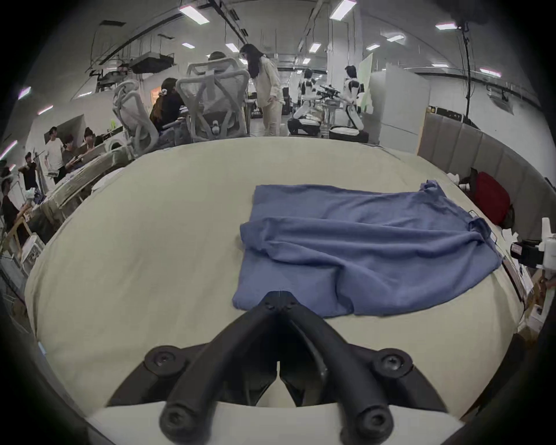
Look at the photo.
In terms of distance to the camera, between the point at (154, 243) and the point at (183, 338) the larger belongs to the point at (154, 243).
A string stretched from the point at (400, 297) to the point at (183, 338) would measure twenty-six centimetres.
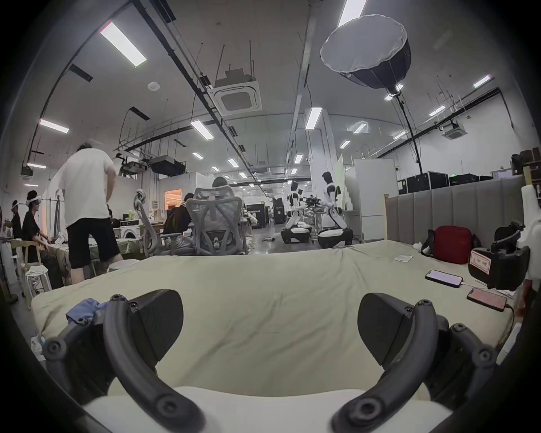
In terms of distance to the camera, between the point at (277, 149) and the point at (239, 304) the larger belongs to the point at (277, 149).
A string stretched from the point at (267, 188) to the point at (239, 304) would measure seven hundred twenty-eight centimetres.
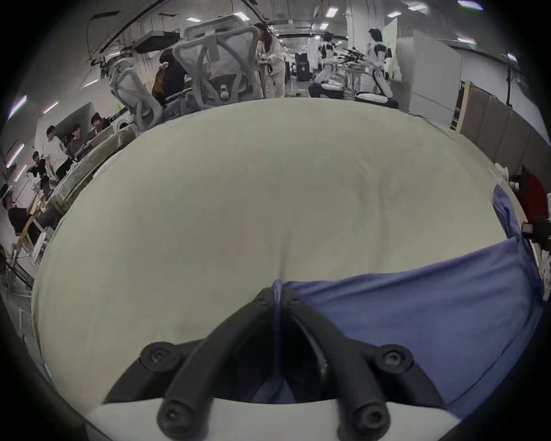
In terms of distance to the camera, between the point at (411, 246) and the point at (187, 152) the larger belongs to the point at (187, 152).
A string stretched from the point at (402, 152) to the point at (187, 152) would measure forty-two centimetres.
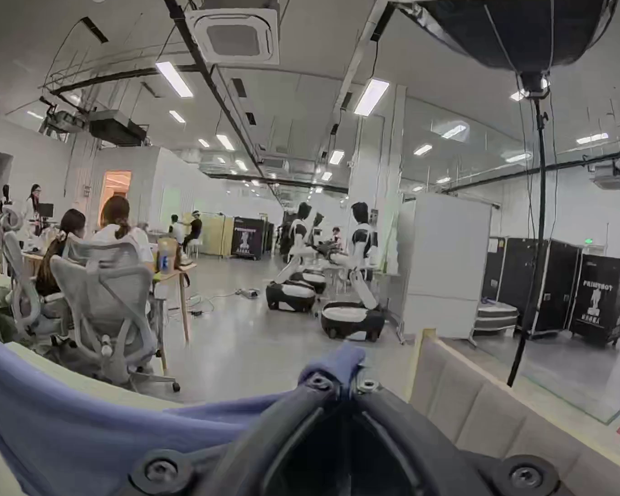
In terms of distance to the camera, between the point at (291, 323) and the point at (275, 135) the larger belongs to the point at (275, 135).
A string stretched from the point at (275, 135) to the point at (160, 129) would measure three hundred thirty-nine centimetres.
